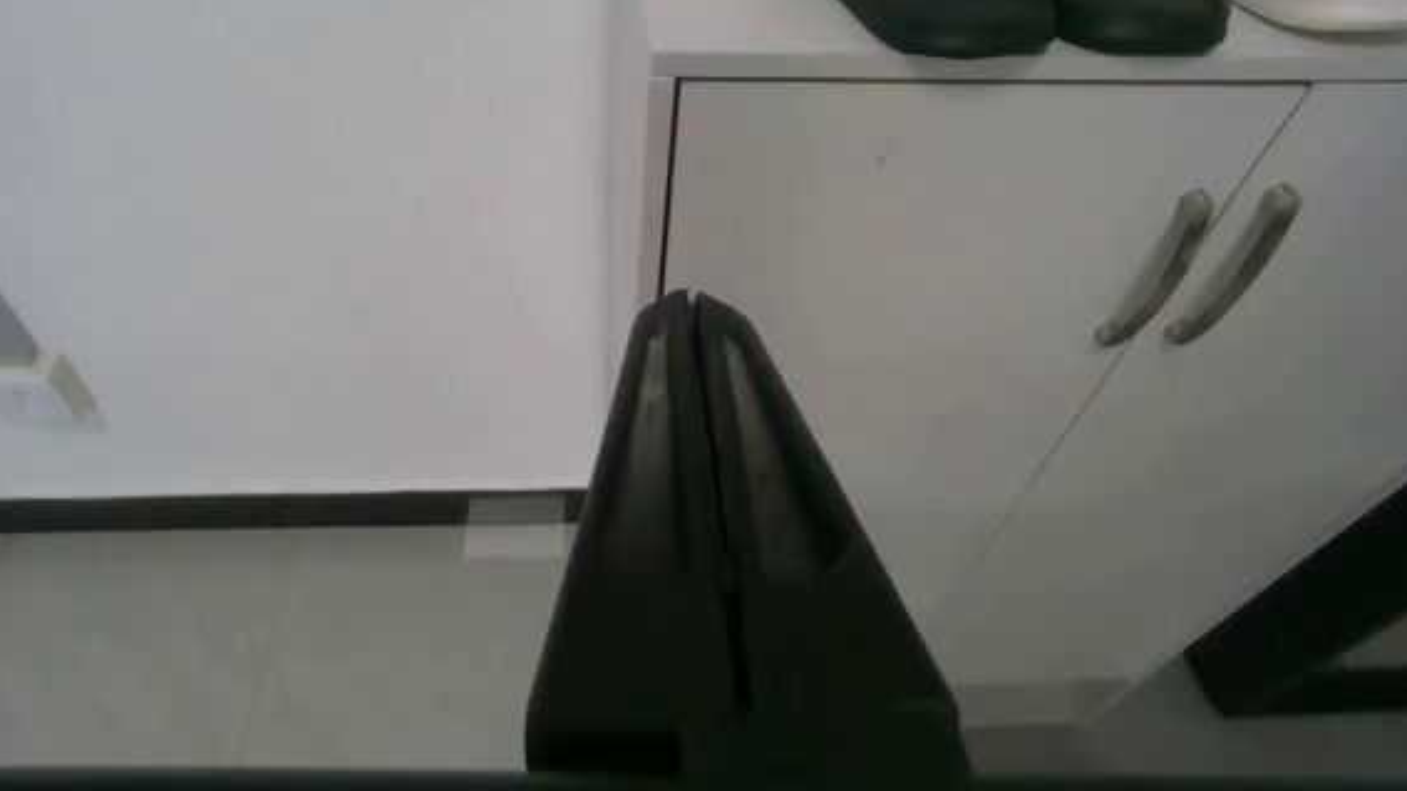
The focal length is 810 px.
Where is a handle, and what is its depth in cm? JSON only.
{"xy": [1192, 212], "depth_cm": 31.7}
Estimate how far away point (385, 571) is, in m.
0.89
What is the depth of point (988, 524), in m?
0.50
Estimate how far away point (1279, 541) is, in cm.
54.9
